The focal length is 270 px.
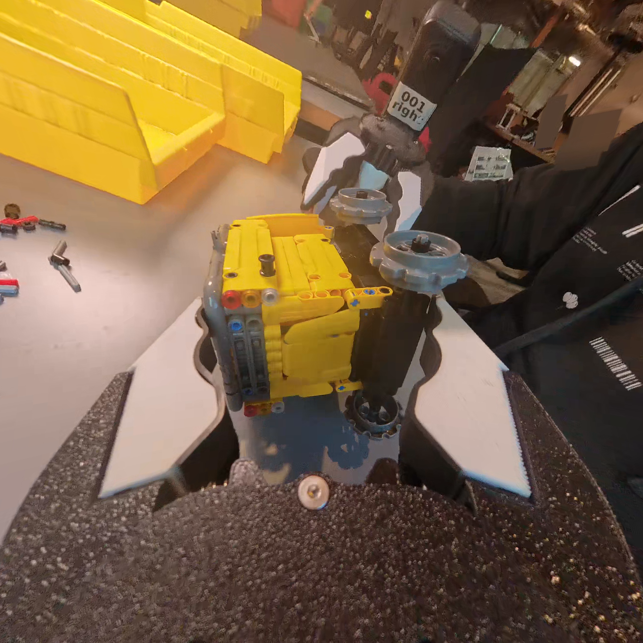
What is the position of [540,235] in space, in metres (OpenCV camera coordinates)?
(0.287, -0.113, 0.353)

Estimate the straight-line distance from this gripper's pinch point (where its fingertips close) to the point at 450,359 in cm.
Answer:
8.0

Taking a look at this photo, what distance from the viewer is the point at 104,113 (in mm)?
214

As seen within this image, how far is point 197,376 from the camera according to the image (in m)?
0.083

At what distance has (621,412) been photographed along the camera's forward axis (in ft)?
0.653

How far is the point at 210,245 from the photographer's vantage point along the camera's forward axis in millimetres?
279

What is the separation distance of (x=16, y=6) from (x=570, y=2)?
23.558 feet

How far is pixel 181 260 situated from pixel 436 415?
0.839ft

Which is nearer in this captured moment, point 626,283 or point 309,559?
point 309,559

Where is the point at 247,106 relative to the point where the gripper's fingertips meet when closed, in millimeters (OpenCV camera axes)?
(-104, -287, 226)

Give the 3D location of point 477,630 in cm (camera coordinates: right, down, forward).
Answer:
(2.2, 4.3, 3.7)

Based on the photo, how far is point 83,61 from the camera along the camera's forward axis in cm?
34.2

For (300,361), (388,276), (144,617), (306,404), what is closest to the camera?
(144,617)

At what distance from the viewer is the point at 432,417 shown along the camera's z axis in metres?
0.071

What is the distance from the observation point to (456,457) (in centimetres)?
6.2

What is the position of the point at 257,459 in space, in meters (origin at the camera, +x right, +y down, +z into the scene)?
(-0.041, 0.088, 0.172)

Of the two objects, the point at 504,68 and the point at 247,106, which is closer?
the point at 247,106

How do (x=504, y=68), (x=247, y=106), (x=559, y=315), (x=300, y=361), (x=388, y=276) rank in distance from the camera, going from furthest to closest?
(x=504, y=68), (x=247, y=106), (x=559, y=315), (x=300, y=361), (x=388, y=276)

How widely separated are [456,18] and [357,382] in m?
0.267

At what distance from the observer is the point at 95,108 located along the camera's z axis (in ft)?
0.696

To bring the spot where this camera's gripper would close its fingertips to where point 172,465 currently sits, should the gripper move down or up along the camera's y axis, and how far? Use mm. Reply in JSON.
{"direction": "down", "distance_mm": 46}

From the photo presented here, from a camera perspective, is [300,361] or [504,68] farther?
[504,68]

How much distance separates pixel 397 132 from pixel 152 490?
0.325m

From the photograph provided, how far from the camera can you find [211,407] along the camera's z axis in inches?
2.89

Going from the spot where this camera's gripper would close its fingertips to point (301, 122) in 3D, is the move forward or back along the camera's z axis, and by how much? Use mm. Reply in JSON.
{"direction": "forward", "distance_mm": 426}

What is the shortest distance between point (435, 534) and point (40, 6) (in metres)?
0.592

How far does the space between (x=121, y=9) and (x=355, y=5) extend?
4.658m
